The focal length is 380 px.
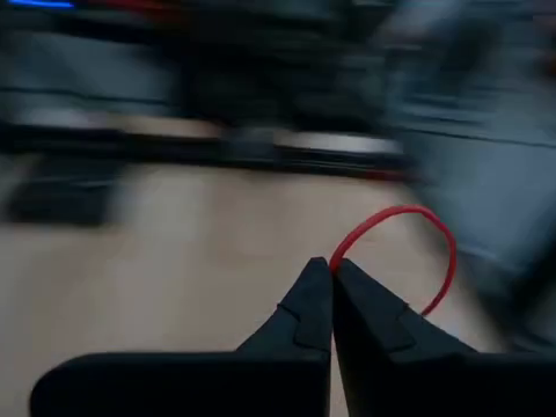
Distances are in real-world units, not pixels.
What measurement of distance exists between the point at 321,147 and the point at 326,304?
2.533 feet

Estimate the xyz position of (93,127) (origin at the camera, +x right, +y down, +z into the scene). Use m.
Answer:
(-0.353, -0.154, 0.733)

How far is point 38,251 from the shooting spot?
1.623 ft

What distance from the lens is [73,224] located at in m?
0.54

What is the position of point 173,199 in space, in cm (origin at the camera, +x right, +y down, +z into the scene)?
(-17.0, -1.4, 62.3)

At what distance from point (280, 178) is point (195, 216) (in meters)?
0.20

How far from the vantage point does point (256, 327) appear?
455mm

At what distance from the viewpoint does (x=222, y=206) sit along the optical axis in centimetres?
63.1

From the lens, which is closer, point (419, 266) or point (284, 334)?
point (284, 334)

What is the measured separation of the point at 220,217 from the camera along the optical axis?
60.8 cm

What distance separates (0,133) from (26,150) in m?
0.05

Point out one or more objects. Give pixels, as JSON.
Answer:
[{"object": "cord", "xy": [410, 209]}]

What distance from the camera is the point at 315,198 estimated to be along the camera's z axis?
69.3 cm

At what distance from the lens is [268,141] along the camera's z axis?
0.76m

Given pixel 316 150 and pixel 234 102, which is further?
pixel 316 150

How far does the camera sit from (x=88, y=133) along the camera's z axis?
707 millimetres

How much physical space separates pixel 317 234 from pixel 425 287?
0.18 meters

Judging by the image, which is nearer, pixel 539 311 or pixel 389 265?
pixel 389 265
